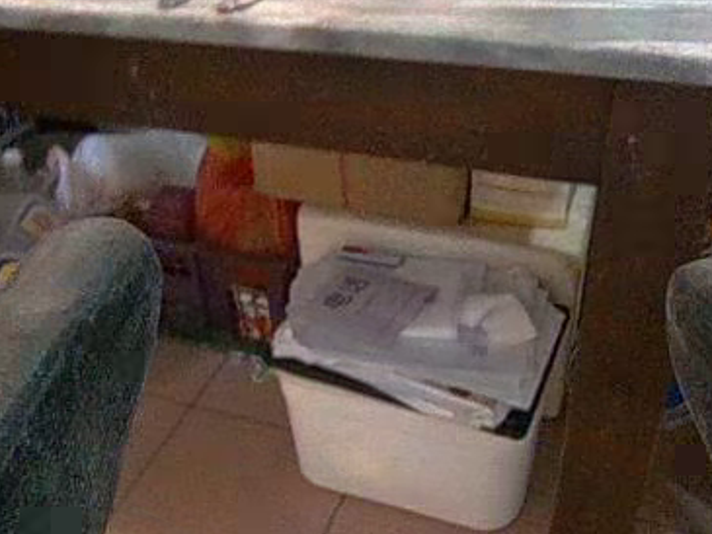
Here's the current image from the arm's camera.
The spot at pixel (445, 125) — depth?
0.470 meters
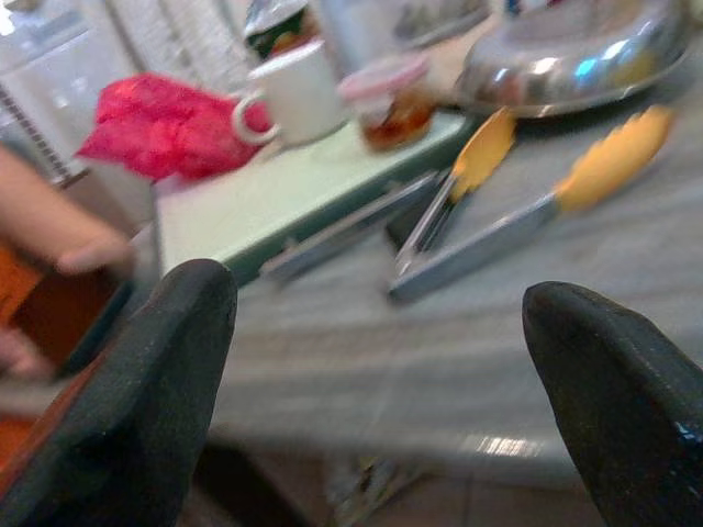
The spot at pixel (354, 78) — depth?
0.371 meters
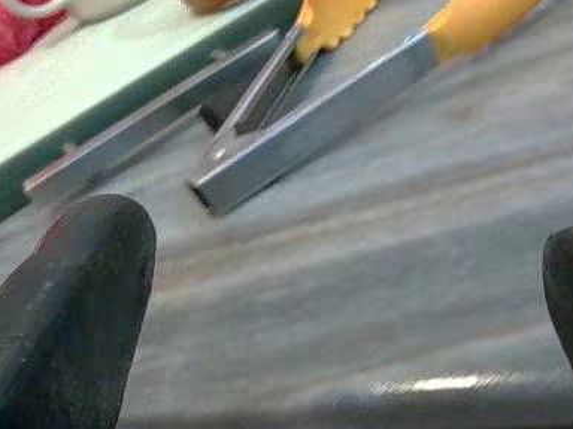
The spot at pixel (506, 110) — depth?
0.196 meters
